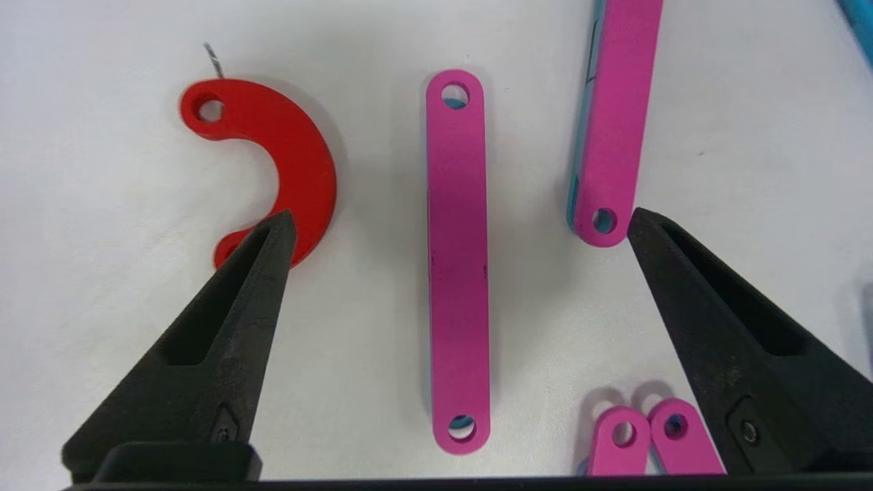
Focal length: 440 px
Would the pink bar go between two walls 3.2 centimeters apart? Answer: yes
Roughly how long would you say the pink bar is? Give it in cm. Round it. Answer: Looks like 13 centimeters.
